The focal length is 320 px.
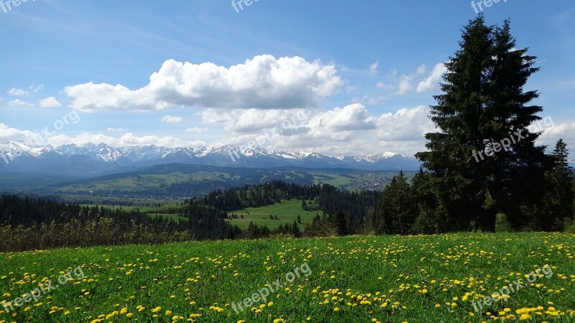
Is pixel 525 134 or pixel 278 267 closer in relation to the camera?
pixel 278 267

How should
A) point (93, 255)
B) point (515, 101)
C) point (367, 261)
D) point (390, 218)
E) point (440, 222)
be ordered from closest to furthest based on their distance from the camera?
point (367, 261)
point (93, 255)
point (515, 101)
point (440, 222)
point (390, 218)

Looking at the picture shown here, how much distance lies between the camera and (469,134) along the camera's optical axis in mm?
20906

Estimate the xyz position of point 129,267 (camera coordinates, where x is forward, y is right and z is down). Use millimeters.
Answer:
(10211, -5072, 3420)

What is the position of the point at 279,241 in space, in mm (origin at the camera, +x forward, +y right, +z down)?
(14781, -385, 3713)

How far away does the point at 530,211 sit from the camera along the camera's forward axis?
27.7 m

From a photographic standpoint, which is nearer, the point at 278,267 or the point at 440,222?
the point at 278,267

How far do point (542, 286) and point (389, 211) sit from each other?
4996cm

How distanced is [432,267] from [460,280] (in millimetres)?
1307

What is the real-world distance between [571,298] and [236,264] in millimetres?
8314

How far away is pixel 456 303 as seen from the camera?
6.34 m

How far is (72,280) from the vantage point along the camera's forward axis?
925 cm

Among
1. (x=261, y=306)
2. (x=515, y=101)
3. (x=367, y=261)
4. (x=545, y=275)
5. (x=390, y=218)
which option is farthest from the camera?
(x=390, y=218)

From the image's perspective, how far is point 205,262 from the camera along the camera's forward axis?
10.6m

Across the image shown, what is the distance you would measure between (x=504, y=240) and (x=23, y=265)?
706 inches

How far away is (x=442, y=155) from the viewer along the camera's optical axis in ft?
72.4

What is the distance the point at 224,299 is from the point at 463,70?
22.5 m

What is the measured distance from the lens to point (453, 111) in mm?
22406

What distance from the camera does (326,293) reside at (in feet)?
24.0

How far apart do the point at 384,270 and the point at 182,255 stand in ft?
23.7

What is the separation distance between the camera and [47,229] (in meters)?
17.8

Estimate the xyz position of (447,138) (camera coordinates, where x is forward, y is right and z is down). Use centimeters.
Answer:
(2239, 1127, -162)

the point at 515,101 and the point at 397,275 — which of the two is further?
the point at 515,101
